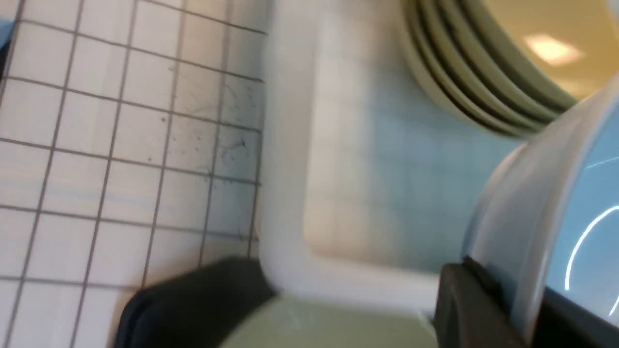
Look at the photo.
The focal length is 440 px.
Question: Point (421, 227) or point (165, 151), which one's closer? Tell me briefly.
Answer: Point (165, 151) is closer.

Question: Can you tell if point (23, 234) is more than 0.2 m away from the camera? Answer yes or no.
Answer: yes

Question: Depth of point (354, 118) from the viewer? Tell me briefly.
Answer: About 0.412 m.

